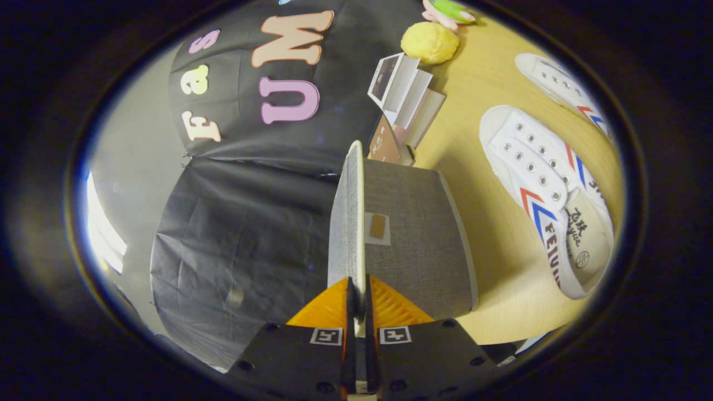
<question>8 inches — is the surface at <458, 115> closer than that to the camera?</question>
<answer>No.</answer>
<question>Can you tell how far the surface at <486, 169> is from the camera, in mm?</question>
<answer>213 millimeters.</answer>
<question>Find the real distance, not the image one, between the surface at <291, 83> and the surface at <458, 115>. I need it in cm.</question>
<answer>74.6 centimeters.</answer>
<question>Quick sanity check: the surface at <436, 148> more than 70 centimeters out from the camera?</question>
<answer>No.</answer>
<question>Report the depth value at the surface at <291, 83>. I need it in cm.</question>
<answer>59.3 centimeters.</answer>
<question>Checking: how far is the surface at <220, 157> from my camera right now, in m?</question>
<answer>0.940 meters.</answer>
